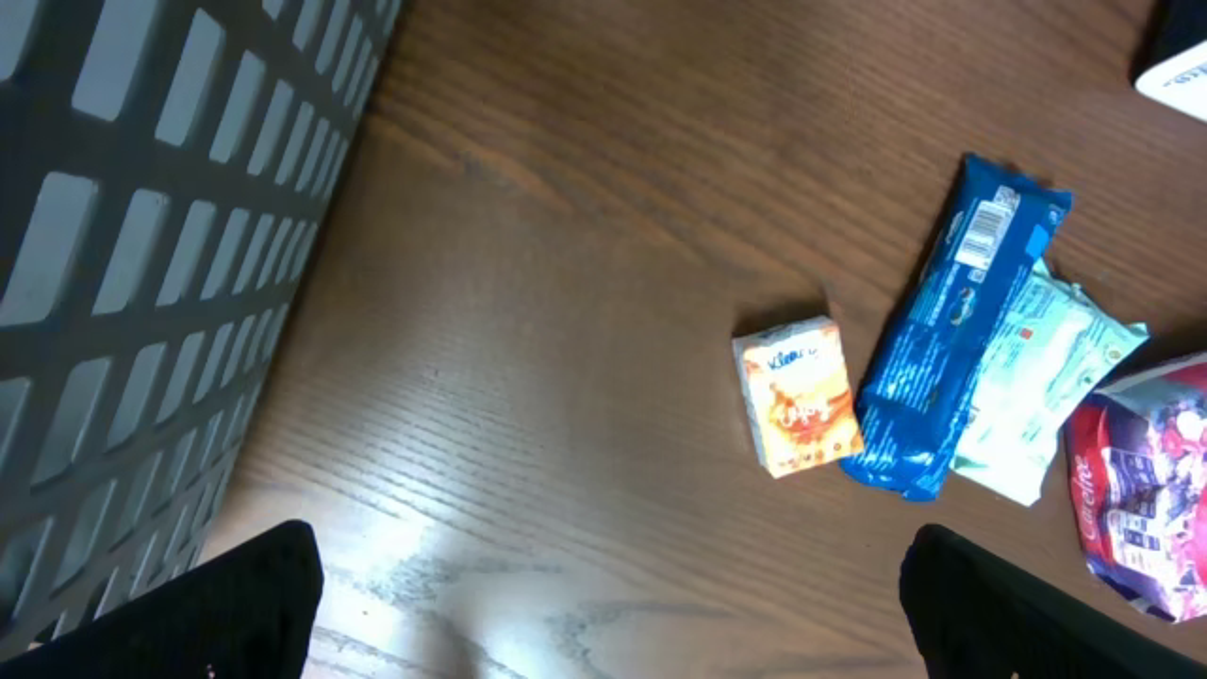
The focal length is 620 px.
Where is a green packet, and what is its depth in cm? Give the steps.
Position in the image: (1058, 342)
Edges: (978, 481), (1090, 302)
Span in the image = √((1090 − 978)² + (481 − 302)²) = 211 px
Physical span ≈ 11.5 cm
Distance = focal length × physical span ÷ span in the image = 620 × 11.5 ÷ 211 = 33.8 cm
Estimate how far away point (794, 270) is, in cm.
33.8
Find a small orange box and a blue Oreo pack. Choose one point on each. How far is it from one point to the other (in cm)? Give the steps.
Small orange box: at (789, 357), depth ≈ 31.2 cm
Blue Oreo pack: at (915, 397), depth ≈ 33.0 cm
Gap across the image ≈ 7.7 cm
Depth gap = 33.0 − 31.2 = 1.8 cm
Straight-line distance = √(gap across the image² + depth gap²) = √(7.7² + 1.8²) = 7.9 cm
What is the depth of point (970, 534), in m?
0.371
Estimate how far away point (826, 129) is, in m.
0.332
